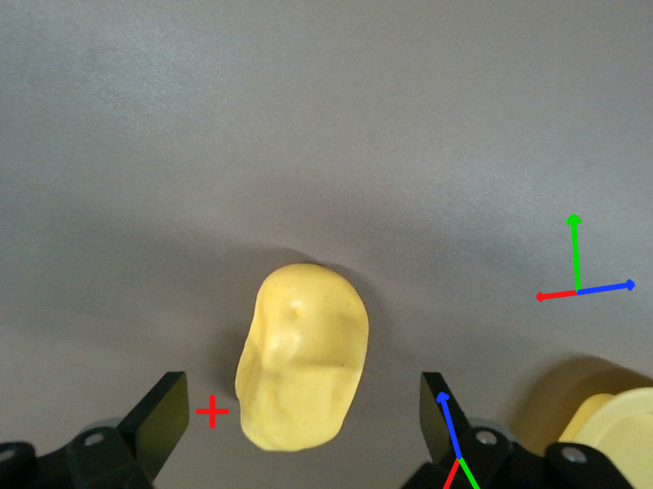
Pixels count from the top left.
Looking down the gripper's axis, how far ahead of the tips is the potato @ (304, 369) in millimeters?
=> Approx. 16 millimetres
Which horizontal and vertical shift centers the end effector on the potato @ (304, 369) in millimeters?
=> Left by 1 millimetre, up by 6 millimetres
